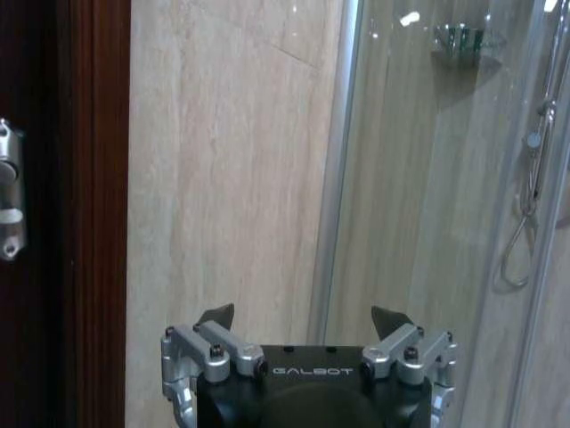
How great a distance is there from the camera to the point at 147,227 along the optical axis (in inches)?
17.35

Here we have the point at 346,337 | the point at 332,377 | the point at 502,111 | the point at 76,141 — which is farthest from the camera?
the point at 346,337

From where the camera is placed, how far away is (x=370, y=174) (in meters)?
0.69

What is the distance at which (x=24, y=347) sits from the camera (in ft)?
1.39

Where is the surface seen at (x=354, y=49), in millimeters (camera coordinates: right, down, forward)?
(152, -303, 702)

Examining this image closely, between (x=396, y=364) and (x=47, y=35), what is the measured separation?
48.2 cm

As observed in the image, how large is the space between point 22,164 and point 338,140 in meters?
0.59

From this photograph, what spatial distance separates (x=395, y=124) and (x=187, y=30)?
1.475 feet

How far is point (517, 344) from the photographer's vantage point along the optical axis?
0.55m

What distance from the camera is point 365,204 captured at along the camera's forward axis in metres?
0.70

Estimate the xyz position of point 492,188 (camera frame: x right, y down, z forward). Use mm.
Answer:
(379, -40, 546)

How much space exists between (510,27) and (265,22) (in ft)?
1.46

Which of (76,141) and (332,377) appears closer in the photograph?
(332,377)

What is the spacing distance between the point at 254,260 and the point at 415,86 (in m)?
0.44

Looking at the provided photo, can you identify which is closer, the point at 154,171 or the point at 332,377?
the point at 332,377

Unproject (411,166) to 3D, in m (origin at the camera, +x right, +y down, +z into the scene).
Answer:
(0.263, -0.083, 0.633)

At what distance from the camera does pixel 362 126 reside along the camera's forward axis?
0.71 metres

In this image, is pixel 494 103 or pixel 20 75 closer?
pixel 20 75

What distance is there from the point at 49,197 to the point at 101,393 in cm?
21.8

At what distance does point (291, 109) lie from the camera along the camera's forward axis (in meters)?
0.62

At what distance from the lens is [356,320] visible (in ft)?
2.35

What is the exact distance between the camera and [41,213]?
409 millimetres

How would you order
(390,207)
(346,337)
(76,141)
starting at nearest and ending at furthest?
1. (76,141)
2. (390,207)
3. (346,337)
